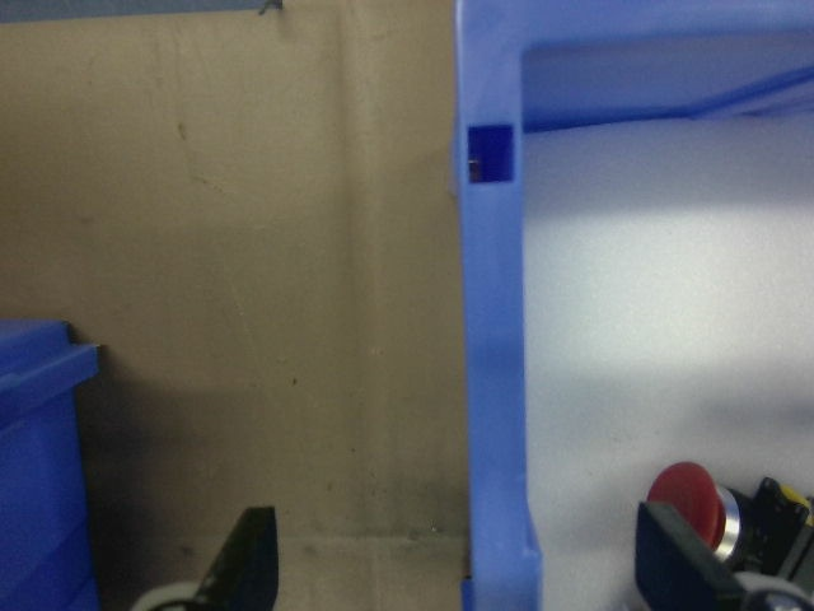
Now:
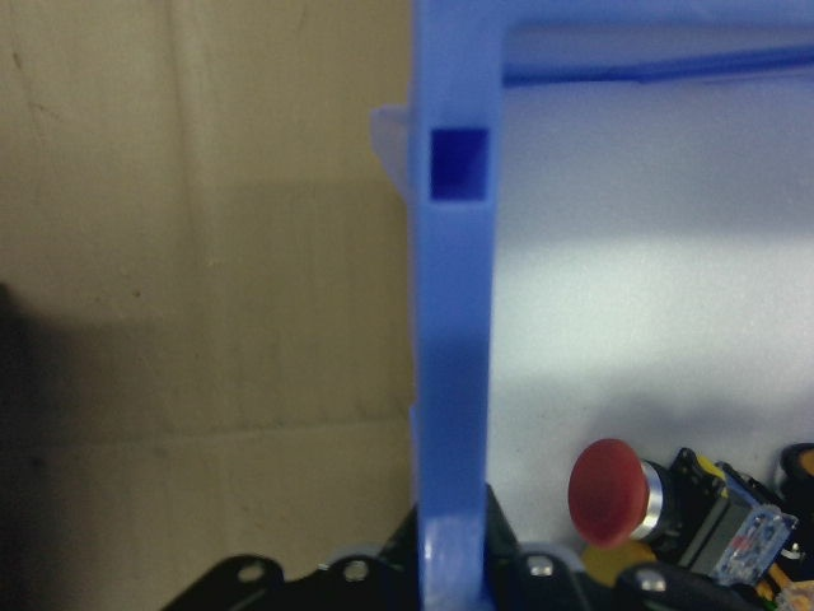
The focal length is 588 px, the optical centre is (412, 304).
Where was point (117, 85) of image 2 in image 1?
[282, 156]
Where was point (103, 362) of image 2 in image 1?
[255, 451]
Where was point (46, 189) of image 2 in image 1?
[205, 267]
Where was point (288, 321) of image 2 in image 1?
[454, 417]
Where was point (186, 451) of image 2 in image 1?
[336, 551]
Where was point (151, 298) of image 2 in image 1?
[308, 386]
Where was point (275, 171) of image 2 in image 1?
[449, 249]
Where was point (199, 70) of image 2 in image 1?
[370, 137]
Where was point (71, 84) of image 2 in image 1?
[235, 156]
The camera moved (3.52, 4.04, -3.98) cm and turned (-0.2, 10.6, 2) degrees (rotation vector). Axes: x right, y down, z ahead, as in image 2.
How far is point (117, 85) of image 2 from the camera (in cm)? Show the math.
In image 1: (282, 156)
Lens distortion: small
Without the rotation = (282, 156) rotated by (0.2, -10.6, -2) degrees = (156, 151)
Shift in y = 151 - 85 = 66 px
Pixels from centre = 151 - 304 = -153 px
Depth = (focal length * move down - pixels from centre * move ahead) / shift = (588 * 4.04 - (-153) * (-3.98)) / 66 = (2375.52 - 608.94) / 66 = 1766.58 / 66 = 26.8 cm
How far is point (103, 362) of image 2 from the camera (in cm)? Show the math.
In image 1: (255, 451)
Lens distortion: small
Without the rotation = (255, 451) rotated by (0.2, -10.6, -2) degrees = (137, 467)
Shift in y = 467 - 362 = 105 px
Pixels from centre = 467 - 304 = 163 px
Depth = (focal length * move down - pixels from centre * move ahead) / shift = (588 * 4.04 - 163 * (-3.98)) / 105 = (2375.52 - (-648.74)) / 105 = 3024.26 / 105 = 28.8 cm
